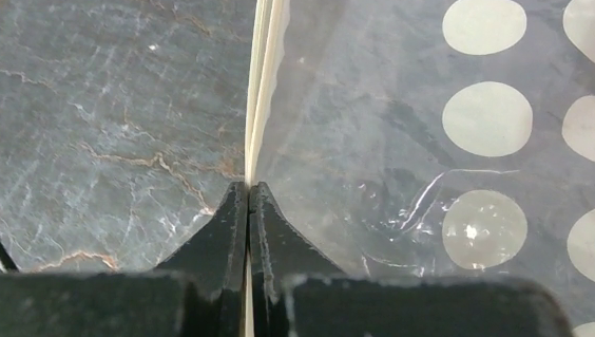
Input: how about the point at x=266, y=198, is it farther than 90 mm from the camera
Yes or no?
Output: yes
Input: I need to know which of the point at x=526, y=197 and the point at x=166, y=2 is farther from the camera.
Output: the point at x=166, y=2
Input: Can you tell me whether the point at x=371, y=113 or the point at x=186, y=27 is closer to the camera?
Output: the point at x=371, y=113
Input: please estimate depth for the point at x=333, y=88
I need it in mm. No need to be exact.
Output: 254 mm
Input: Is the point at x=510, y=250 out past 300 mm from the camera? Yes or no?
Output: no
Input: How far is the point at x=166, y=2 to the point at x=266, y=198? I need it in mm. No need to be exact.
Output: 233 mm
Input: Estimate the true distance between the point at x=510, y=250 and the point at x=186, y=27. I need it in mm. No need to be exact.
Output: 228 mm
